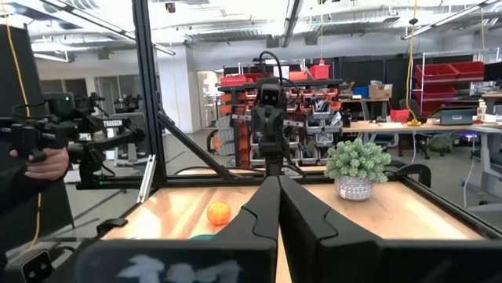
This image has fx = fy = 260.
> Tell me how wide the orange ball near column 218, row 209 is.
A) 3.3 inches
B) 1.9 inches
B
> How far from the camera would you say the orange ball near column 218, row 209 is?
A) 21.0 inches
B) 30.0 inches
A
